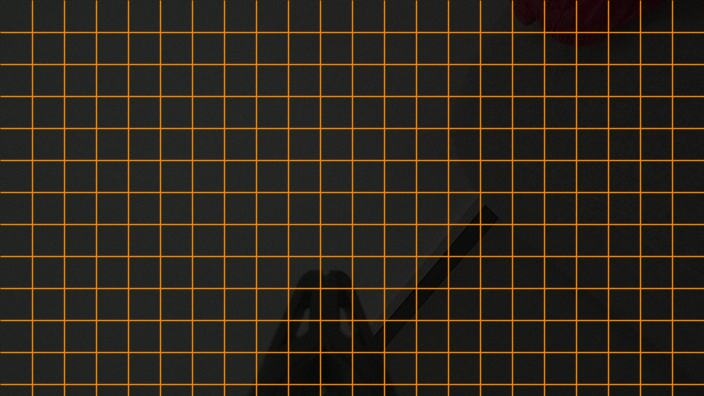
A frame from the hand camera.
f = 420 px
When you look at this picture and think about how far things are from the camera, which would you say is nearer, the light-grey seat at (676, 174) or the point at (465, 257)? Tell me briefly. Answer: The light-grey seat at (676, 174).
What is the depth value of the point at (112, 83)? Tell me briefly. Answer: Somewhere near 0.575 m.
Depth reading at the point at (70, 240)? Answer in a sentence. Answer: I'd estimate 0.639 m.
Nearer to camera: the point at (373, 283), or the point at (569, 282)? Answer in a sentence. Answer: The point at (569, 282) is the nearer one.
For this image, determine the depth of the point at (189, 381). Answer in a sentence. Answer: It's about 0.787 m away.
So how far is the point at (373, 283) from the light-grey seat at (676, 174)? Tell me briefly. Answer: Estimated: 0.622 m.
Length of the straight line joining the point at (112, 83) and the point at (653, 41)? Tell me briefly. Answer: About 0.603 m apart.
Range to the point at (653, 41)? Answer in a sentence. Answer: The point at (653, 41) sits about 0.230 m away.
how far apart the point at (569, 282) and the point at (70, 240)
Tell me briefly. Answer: Estimated: 0.772 m.
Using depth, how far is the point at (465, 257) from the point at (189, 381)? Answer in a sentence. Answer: I get 0.609 m.
